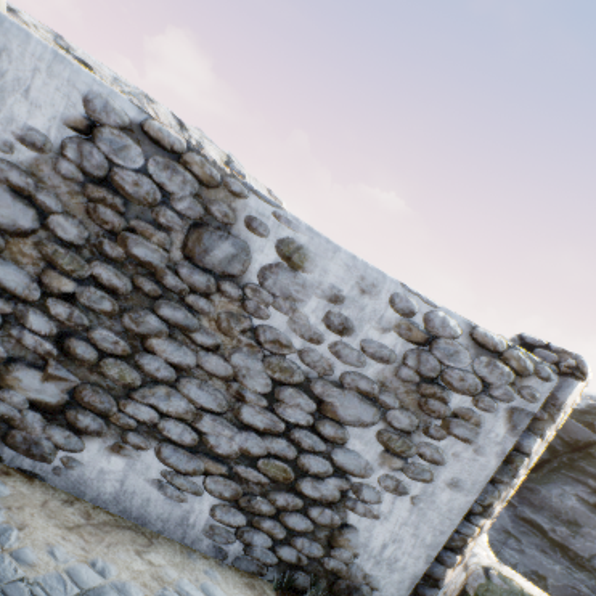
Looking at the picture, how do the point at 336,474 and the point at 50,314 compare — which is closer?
the point at 50,314

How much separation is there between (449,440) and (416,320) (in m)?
1.18

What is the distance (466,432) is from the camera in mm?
4847

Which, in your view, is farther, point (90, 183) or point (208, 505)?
point (208, 505)

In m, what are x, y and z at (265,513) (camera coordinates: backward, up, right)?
(-4.41, -1.95, -0.29)

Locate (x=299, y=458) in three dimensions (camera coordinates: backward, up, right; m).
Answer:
(-4.46, -1.43, 0.01)

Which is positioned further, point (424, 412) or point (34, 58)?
point (424, 412)

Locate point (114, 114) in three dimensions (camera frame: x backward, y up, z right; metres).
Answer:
(-3.87, 1.32, -1.36)

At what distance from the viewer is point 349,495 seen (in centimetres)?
462

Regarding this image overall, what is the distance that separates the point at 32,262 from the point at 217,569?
2997 mm

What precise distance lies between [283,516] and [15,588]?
2.45 metres

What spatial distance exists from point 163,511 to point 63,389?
4.51ft

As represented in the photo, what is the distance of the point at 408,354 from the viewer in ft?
15.3

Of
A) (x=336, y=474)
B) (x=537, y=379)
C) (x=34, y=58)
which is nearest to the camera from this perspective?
(x=34, y=58)

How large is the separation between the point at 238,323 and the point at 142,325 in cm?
79

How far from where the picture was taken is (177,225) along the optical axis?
405 cm

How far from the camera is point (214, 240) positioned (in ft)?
13.5

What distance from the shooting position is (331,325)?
4445 mm

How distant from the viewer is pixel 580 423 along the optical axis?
14.6 m

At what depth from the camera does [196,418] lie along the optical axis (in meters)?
4.17

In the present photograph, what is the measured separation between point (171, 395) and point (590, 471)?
1261 cm

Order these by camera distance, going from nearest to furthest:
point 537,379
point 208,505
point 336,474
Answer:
point 208,505
point 336,474
point 537,379

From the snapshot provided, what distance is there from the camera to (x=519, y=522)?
12.9 metres
